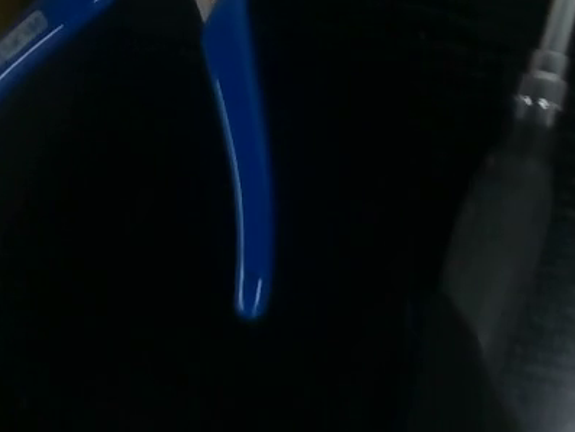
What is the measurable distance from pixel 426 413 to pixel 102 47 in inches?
6.74

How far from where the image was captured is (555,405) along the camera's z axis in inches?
9.24

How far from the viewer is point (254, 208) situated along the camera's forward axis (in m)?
0.219

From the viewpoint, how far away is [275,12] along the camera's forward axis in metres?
0.224

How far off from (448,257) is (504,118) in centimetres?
3.8

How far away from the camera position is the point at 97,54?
23.2 cm

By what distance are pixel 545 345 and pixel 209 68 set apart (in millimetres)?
113

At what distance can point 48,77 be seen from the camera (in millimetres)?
235

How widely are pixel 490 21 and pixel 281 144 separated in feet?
0.201

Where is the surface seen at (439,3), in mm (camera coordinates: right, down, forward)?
(38, -54, 220)

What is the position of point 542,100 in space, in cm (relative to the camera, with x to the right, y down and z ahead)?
(6.3, -2.9, 21.9)

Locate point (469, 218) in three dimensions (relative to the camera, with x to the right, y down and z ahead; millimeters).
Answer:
(46, 0, 221)

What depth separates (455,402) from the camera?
8.7 centimetres

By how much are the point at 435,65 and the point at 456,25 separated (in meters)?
0.011

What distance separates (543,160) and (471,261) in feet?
0.103

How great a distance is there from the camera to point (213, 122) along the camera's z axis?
23.2cm

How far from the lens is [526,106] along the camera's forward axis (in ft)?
0.722

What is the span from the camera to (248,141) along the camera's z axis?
21.7 cm
